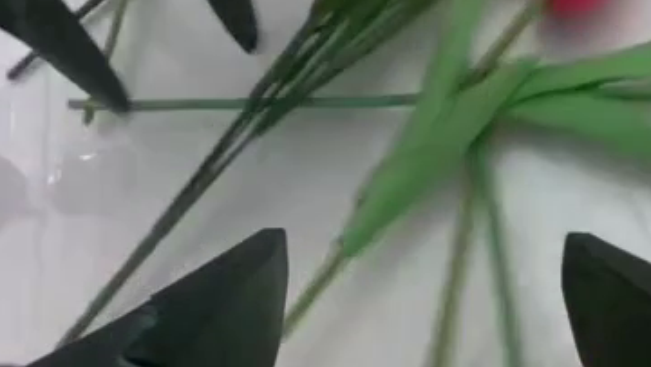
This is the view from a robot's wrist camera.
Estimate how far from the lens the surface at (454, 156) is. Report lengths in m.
0.194 m.
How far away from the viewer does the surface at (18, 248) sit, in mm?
279 mm.
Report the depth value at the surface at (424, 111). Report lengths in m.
0.194 m.
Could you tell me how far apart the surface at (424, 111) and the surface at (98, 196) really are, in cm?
15.8 cm.
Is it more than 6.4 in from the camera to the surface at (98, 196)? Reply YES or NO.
YES.
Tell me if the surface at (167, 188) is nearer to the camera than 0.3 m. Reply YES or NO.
YES.
